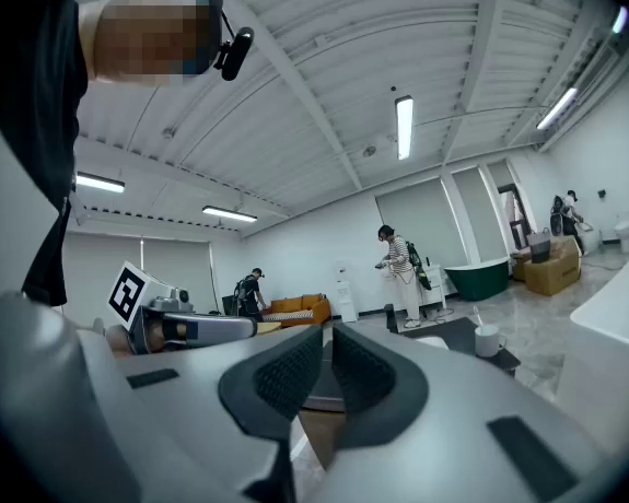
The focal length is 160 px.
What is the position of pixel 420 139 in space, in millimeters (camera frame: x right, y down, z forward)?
(1797, -1929, 2160)

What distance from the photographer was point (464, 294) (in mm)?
2282

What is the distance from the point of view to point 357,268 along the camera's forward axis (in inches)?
139.09

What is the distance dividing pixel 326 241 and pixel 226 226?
278.2 centimetres

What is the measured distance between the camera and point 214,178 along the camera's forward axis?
2.236m

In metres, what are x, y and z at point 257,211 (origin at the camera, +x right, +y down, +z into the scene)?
(-1.401, -0.966, 3.916)

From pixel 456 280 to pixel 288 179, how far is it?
3.511 metres

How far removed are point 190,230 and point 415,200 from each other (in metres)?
5.273

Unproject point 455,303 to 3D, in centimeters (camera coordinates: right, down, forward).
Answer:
(256.1, 99.9, 238.0)

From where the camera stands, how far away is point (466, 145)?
88.88 inches

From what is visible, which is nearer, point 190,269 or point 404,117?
point 404,117

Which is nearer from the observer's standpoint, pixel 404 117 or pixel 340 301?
pixel 404 117

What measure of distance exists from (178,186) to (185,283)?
2.399m

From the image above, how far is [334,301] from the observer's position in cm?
373.8

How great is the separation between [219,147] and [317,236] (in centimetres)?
274.9

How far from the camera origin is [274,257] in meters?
4.457

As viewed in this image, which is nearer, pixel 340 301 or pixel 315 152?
pixel 315 152

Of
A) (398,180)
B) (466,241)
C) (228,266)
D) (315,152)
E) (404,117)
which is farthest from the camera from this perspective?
(228,266)

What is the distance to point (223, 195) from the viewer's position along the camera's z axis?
2.447 metres

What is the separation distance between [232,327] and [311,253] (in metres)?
3.829

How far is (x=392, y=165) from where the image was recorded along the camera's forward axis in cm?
294.3

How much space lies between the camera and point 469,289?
2125 mm

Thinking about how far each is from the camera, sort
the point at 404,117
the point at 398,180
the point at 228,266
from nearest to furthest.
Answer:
the point at 404,117 → the point at 398,180 → the point at 228,266
